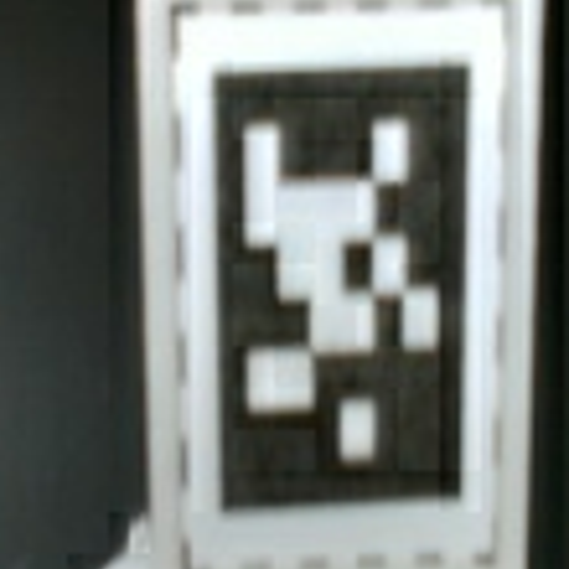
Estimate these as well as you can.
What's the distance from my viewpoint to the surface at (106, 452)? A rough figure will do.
Approximately 5 inches
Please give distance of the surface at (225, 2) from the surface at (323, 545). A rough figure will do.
Approximately 1 inch
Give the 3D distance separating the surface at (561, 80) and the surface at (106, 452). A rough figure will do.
Approximately 3 inches
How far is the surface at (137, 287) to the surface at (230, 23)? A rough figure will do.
Approximately 2 inches
